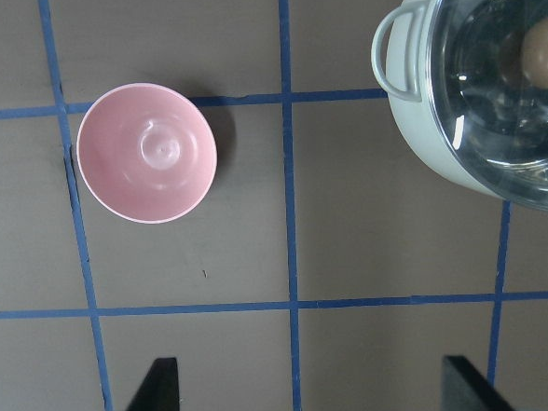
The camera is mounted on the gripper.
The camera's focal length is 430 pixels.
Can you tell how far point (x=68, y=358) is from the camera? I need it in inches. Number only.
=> 21
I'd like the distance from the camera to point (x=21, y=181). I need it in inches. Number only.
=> 19
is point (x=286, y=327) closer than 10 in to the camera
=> no
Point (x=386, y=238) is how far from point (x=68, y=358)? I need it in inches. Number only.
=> 16
